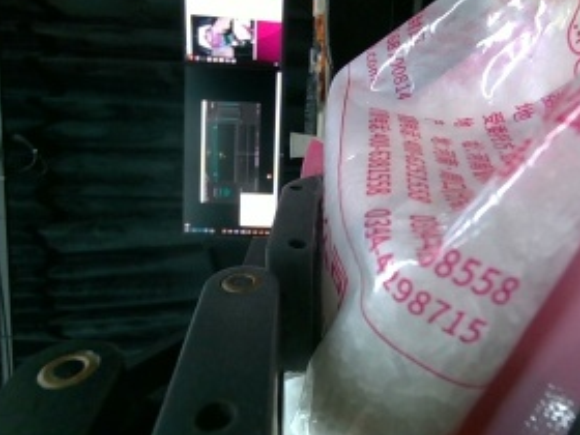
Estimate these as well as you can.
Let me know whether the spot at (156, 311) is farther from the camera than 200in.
No

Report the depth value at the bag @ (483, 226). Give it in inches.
~2.2in

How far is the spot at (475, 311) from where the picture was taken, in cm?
~5.8cm

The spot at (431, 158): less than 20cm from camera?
Yes

